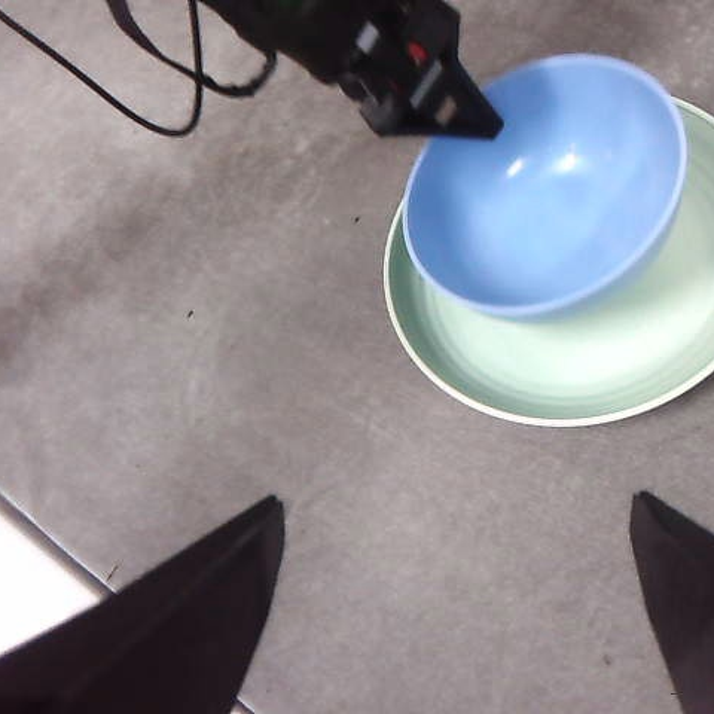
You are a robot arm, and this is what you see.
Q: Turn this picture through a full turn: is the green plate at [615, 360] then on the right or left of it?
A: Right.
Q: If the arm reached for the image centre instead of the green plate at [615, 360], which way would it need to shift to reach the green plate at [615, 360], left or right?
A: Right.
